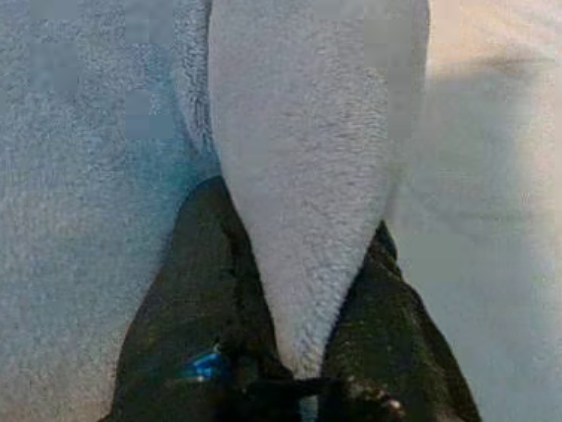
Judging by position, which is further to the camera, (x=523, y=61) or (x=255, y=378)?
(x=523, y=61)

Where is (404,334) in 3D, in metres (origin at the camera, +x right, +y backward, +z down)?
(0.012, -0.065, 0.013)

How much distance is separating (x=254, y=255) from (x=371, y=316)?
15 mm

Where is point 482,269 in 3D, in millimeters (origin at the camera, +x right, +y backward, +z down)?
(99, -318, 28)

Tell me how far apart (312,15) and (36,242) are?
5.0 cm

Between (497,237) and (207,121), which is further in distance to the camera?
(497,237)

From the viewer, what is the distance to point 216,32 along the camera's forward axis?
9.4 centimetres

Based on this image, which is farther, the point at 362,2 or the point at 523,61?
the point at 523,61

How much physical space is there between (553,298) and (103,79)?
10.32 inches

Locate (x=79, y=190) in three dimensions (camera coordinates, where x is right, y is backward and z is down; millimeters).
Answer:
(-29, -85, -3)

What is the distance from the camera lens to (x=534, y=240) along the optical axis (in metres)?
0.32

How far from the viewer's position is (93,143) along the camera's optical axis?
89 millimetres

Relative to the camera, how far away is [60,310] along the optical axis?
0.253 ft

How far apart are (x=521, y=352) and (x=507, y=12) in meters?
0.27

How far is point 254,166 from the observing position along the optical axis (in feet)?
0.26

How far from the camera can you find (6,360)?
0.07 metres

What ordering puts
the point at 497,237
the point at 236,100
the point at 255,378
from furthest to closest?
1. the point at 497,237
2. the point at 236,100
3. the point at 255,378

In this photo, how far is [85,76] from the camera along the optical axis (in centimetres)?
9.1

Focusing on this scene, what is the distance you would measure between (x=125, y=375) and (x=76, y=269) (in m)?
0.02

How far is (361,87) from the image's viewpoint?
0.08 meters

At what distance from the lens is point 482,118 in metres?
0.39

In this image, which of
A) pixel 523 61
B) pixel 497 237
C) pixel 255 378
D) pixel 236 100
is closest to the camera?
pixel 255 378

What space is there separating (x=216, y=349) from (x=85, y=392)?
23 mm
